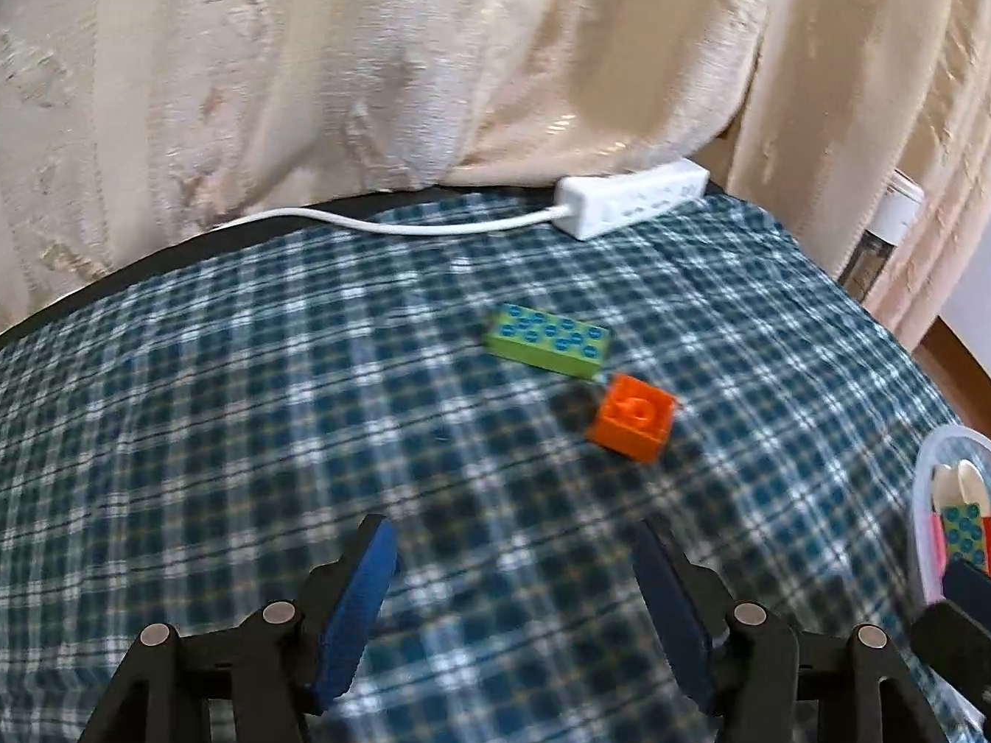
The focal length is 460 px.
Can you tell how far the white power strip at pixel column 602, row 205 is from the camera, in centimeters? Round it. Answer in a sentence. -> Relative to the camera, the white power strip at pixel column 602, row 205 sits at a depth of 33 centimeters.
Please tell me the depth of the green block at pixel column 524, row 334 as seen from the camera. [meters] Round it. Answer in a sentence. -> The z-distance from the camera to the green block at pixel column 524, row 334 is 0.24 meters.
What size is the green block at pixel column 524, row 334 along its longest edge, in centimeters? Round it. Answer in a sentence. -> The true length of the green block at pixel column 524, row 334, not its pixel size, is 6 centimeters.
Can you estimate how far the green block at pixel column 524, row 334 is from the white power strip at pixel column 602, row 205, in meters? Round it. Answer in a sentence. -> Measured in 3D, the distance from the white power strip at pixel column 602, row 205 to the green block at pixel column 524, row 334 is 0.16 meters.
